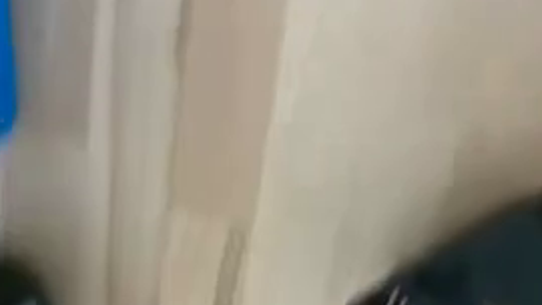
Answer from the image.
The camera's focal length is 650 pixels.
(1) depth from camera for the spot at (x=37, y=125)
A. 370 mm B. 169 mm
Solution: A
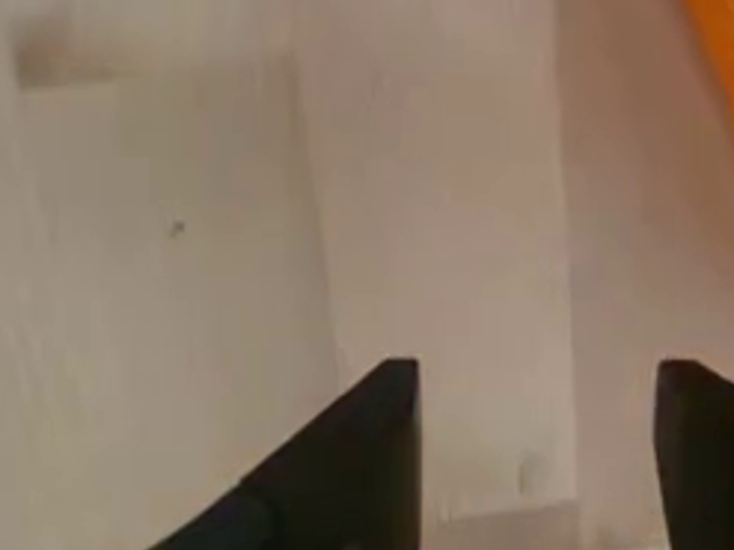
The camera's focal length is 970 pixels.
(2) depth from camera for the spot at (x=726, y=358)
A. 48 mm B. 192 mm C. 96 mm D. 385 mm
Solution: B
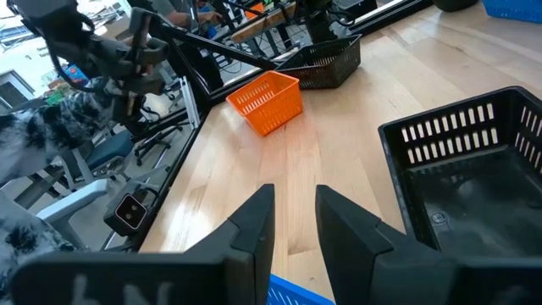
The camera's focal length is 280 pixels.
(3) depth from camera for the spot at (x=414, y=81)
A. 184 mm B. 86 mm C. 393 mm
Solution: C
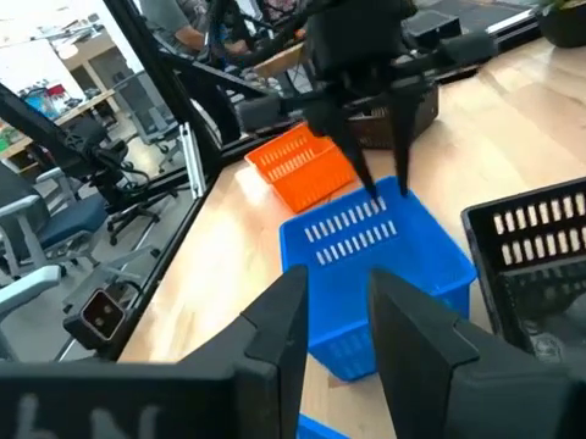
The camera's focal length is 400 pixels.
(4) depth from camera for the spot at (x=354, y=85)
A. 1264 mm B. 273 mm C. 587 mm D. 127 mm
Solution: B
